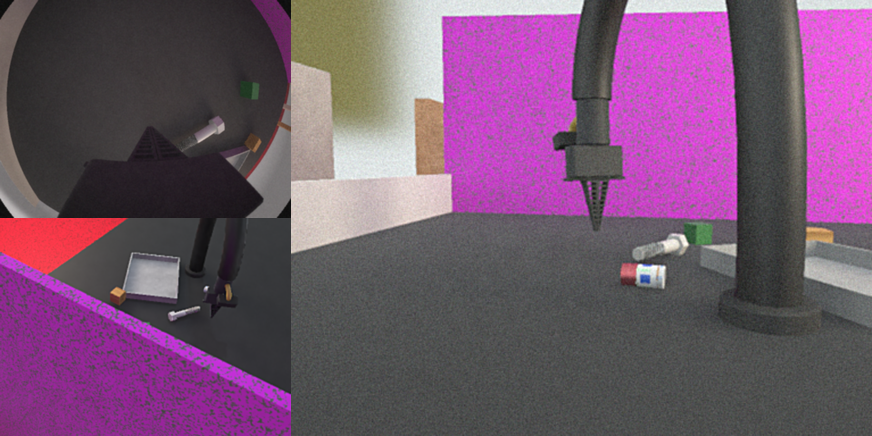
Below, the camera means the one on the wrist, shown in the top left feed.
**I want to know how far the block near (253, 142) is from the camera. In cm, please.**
Roughly 19.4 cm.

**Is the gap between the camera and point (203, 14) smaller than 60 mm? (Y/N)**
N

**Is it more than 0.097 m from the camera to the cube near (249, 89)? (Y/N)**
Y

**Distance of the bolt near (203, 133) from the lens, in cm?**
That's 17.0 cm.

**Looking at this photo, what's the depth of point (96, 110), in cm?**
16.9 cm.

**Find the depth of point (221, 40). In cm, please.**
I'd say 14.5 cm.

